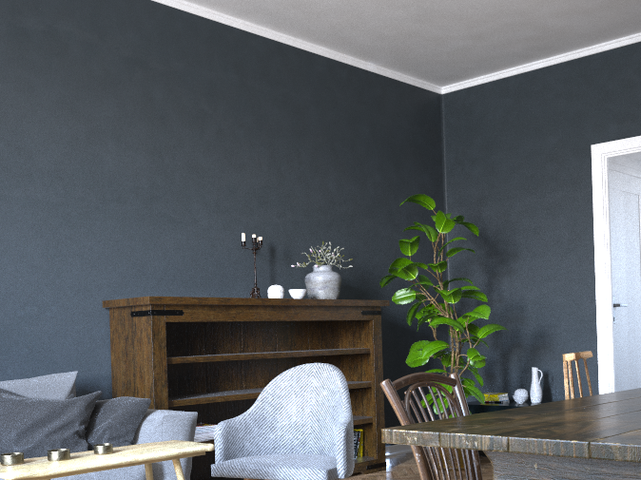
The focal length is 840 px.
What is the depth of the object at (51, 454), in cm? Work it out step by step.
Edge pixels: (0, 460), (112, 448)
Actual size ~ 37.8 cm
Size in the image = sqrt((112 - 0)**2 + (460 - 448)**2) = 113 px
Distance = focal length * actual size / size in the image = 840 * 37.8 / 113 = 281.0 cm
